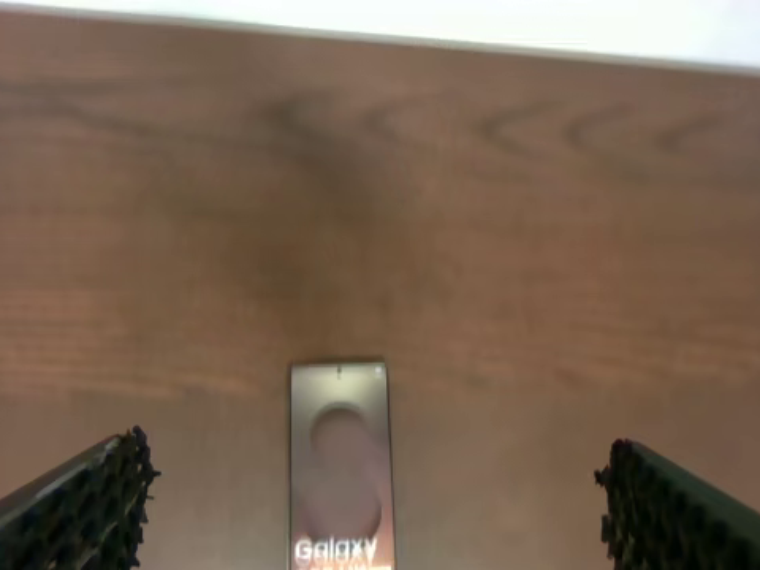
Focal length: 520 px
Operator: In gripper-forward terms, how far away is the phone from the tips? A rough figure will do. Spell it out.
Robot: Nine inches
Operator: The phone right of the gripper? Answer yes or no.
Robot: No
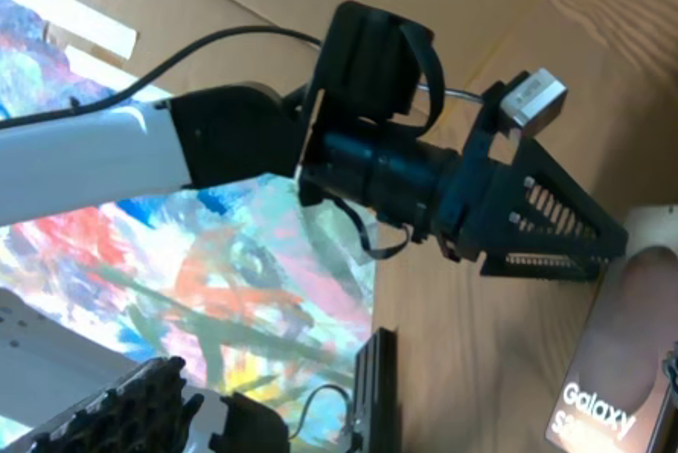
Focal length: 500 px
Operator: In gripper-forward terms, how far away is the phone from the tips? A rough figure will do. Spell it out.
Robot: Five inches
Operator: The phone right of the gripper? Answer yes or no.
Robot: Yes
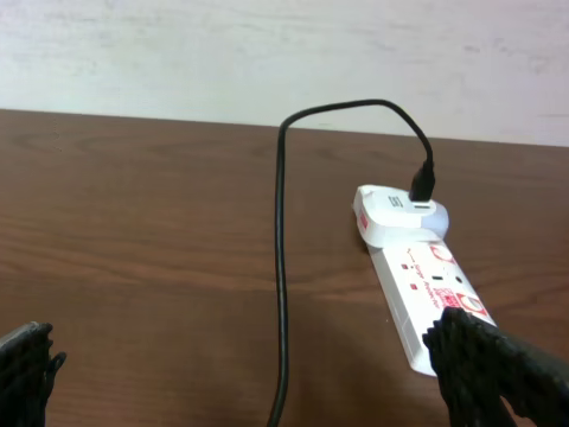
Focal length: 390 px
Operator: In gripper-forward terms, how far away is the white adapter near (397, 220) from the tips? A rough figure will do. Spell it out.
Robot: Eight inches
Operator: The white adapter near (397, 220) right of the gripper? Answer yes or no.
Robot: Yes
